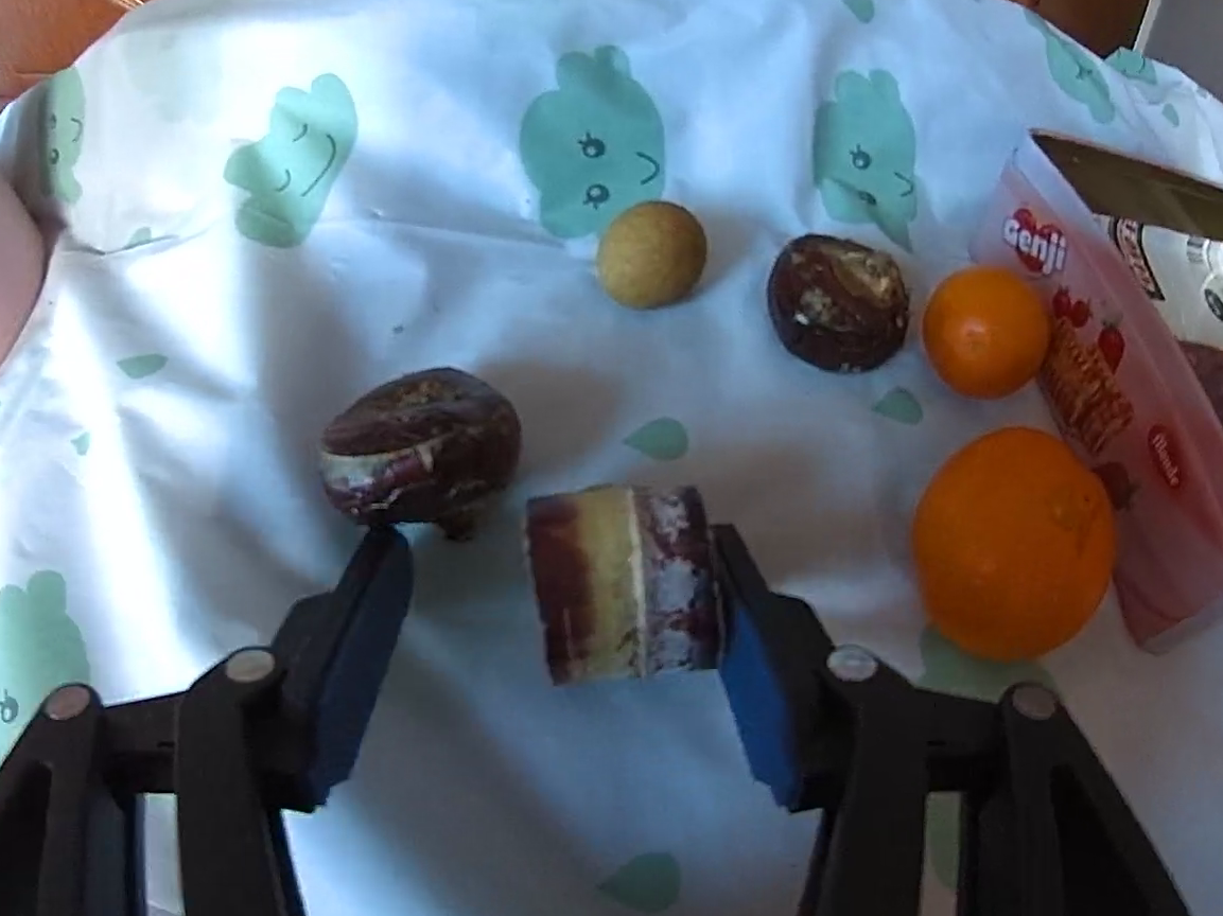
Query: Dragging the mouse pointer from the big orange located at (1014,541) to the dark wrinkled fruit located at (419,445) in this image, which way would it move, left or right?
a) left
b) right
Result: a
Query: If I exchange the positions of the dark wrinkled fruit located at (419,445) and the big orange located at (1014,541), which way does the big orange located at (1014,541) travel in this photo, right or left?
a) left
b) right
Result: a
Query: Because of the pink tin located at (1097,384), which side of the frame is the safe lane, right or left?
a) right
b) left
Result: b
